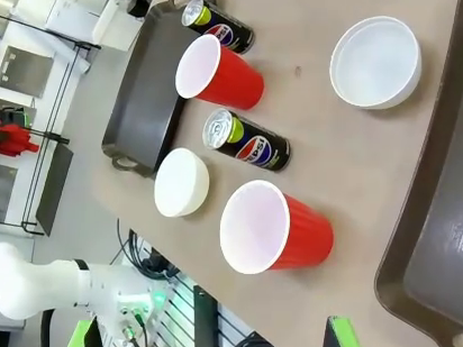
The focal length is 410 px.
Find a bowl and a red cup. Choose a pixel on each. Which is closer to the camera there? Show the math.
Bowl: pixel (183, 175), depth ≈ 64.1 cm
Red cup: pixel (214, 74), depth ≈ 52.3 cm
Depths: 52.3 < 64.1
Closer: red cup
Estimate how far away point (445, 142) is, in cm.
36.0
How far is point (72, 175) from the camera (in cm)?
357.9
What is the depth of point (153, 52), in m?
0.897
